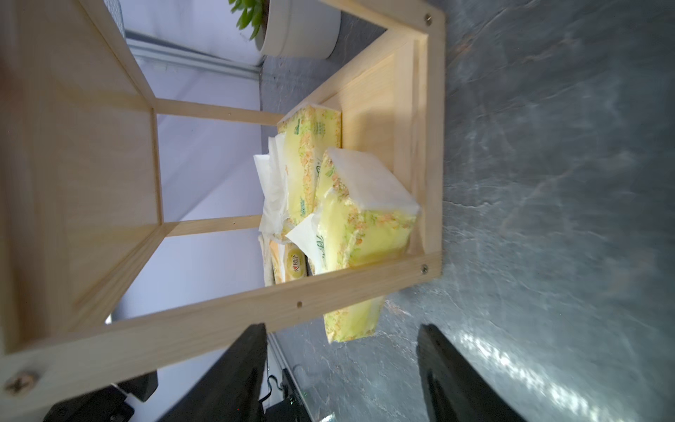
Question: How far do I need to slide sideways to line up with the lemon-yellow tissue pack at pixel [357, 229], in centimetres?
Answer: 1.0 centimetres right, roughly.

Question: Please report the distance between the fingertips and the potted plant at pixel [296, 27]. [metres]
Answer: 0.273 metres.

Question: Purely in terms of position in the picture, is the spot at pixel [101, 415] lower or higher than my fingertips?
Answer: The spot at pixel [101, 415] is lower in the picture.

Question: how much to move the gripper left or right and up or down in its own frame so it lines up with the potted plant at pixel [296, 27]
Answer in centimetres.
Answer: Shift 4.7 centimetres left and 13.2 centimetres up.

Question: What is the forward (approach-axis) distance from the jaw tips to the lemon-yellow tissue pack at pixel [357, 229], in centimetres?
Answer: Approx. 5.8 centimetres.

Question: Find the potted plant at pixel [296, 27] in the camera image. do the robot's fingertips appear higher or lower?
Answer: In the camera image, the robot's fingertips appear lower than the potted plant at pixel [296, 27].

